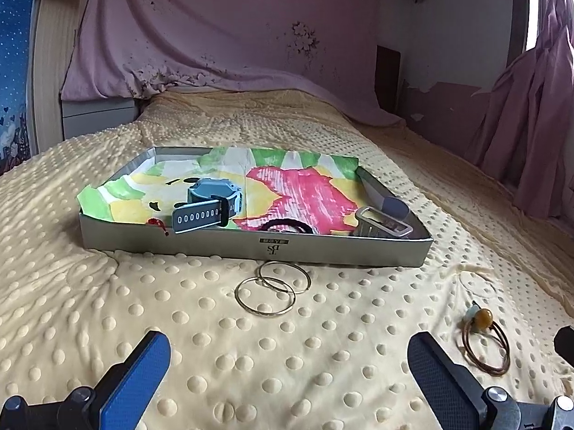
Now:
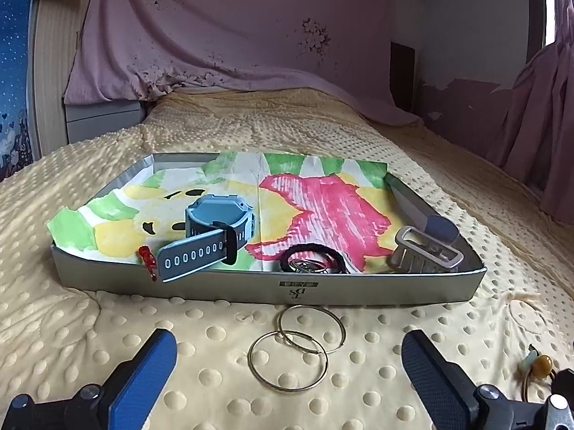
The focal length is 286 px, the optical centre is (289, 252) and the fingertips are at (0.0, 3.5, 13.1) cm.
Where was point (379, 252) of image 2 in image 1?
[343, 227]
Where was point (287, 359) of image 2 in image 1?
[265, 295]
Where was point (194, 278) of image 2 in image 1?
[197, 234]
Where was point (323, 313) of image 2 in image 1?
[294, 268]
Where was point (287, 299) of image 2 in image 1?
[265, 255]
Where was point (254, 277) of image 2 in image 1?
[240, 233]
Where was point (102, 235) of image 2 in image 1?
[116, 210]
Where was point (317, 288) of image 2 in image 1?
[288, 244]
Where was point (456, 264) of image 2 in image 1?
[404, 234]
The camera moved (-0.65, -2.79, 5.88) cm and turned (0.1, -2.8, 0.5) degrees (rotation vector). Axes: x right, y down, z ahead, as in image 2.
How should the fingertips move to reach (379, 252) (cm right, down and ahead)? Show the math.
Match in image 1: (343, 227)
Lens distortion: small
Without the rotation = (343, 227) rotated by (-0.1, 2.8, -0.5) degrees = (357, 227)
Shift in y = 227 - 252 = -25 px
Pixels from centre = 227 - 252 = -25 px
Depth = (focal length * move down - pixels from centre * move ahead) / shift = (286 * (-2.79) - (-25) * 5.88) / (-25) = (-797.94 - (-147)) / (-25) = -650.94 / (-25) = 26.0 cm
Right of the camera ≈ 8.5 cm
Down from the camera ≈ -0.1 cm
Offset = (right, down, depth) - fingertips = (8.5, -0.1, 26.0) - (0.0, 3.5, 13.1) = (8.5, -3.6, 12.9) cm
Is that point where the fingertips would close? no
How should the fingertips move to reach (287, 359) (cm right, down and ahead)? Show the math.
Match in image 1: (265, 295)
Lens distortion: too large to triangulate
Depth ≈ 15.4 cm
Right of the camera ≈ -0.1 cm
Down from the camera ≈ 6.0 cm
Offset = (right, down, depth) - fingertips = (-0.1, 6.0, 15.4) - (0.0, 3.5, 13.1) = (-0.1, 2.5, 2.3) cm
Is that point where the fingertips would close? no
